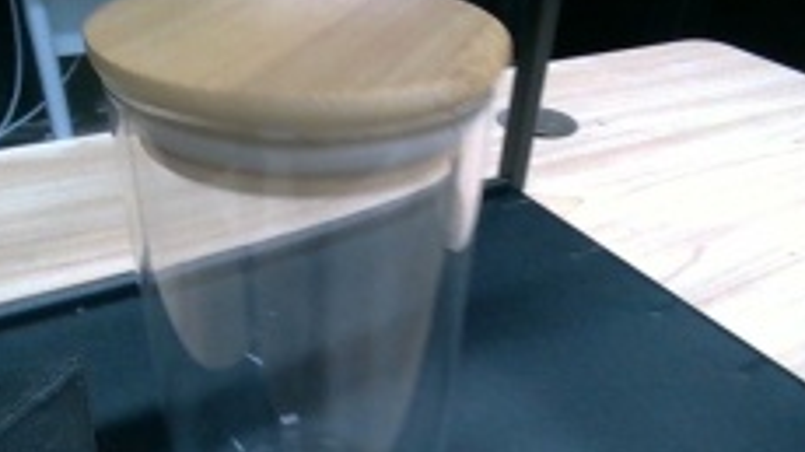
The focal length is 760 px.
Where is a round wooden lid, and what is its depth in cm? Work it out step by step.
Pixel: (309, 57)
Edges: (92, 56), (509, 56)
Apparent size = 509 - 92 = 417 px
Real size ≈ 6.1 cm
Distance = focal length × real size / apparent size = 760 × 6.1 / 417 = 11.1 cm
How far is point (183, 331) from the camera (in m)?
0.131
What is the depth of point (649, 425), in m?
0.239
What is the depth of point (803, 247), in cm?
35.9
